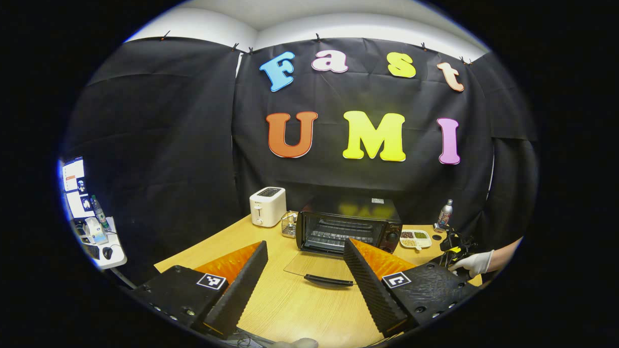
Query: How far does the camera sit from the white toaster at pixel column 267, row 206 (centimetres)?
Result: 71
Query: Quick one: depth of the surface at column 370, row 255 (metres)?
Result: 0.11
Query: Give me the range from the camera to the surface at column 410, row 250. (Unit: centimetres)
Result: 51
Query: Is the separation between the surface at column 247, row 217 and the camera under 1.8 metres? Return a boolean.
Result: true
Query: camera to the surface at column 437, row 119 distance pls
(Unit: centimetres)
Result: 69
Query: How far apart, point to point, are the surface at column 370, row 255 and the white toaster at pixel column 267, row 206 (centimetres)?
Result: 65
